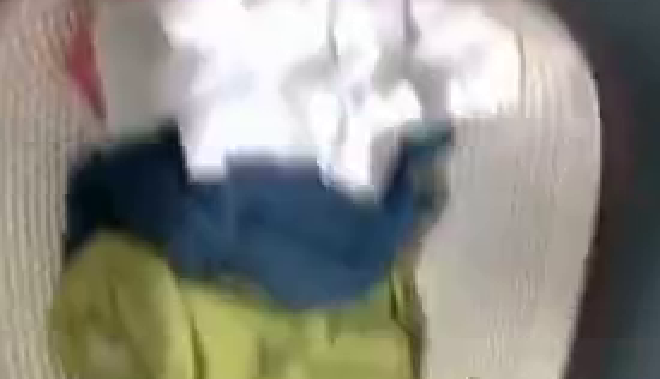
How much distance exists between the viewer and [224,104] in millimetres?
441

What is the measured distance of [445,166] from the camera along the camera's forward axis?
1.647 ft

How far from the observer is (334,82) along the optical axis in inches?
17.09

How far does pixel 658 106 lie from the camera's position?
1.762 feet

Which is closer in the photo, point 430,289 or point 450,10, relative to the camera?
point 450,10

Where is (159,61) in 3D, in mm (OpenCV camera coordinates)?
(-92, -69, 425)

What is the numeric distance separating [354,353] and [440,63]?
0.19 meters

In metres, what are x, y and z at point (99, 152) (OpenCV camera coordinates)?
(-0.138, -0.022, 0.470)

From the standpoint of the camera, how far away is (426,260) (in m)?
0.53

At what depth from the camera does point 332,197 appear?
45.6 centimetres

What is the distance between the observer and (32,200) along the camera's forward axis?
1.392ft

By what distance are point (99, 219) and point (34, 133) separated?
0.267ft

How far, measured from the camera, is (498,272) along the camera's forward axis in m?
0.48

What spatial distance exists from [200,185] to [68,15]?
0.12 m

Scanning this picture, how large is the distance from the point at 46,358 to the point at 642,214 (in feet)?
1.34

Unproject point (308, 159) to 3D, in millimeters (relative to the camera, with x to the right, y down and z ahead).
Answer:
(-13, -17, 451)

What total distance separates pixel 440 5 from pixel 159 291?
0.23 metres

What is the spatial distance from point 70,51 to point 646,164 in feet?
1.26

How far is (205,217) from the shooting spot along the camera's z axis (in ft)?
1.54
